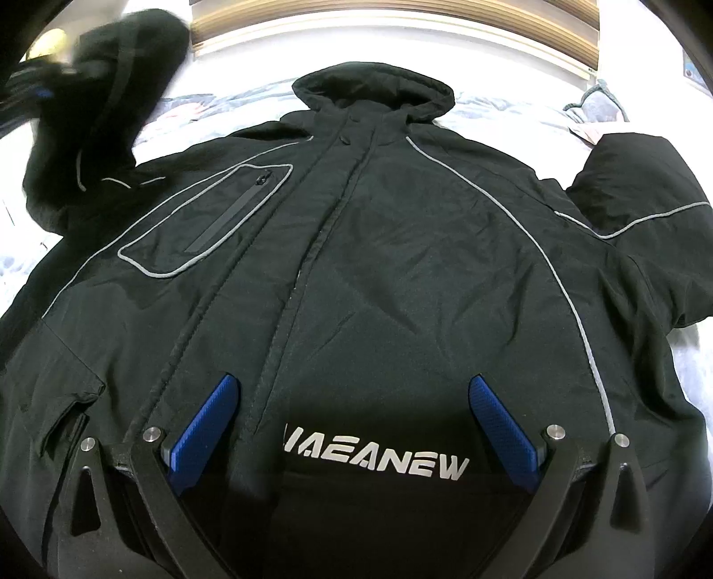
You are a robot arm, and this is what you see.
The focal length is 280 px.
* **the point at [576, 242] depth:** 6 in
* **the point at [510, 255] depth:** 6 in
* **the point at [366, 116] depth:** 13 in
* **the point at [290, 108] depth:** 19 in
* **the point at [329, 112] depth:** 13 in
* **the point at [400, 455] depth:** 3 in
